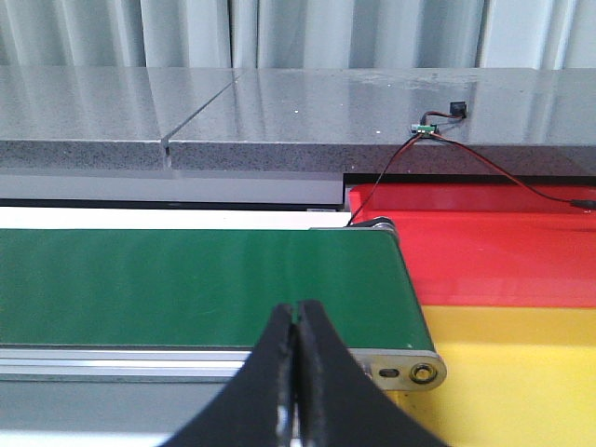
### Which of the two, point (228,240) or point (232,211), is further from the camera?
Point (232,211) is the farther one.

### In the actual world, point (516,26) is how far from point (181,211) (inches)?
roughly 34.0in

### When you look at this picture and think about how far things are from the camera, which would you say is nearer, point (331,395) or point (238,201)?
It's point (331,395).

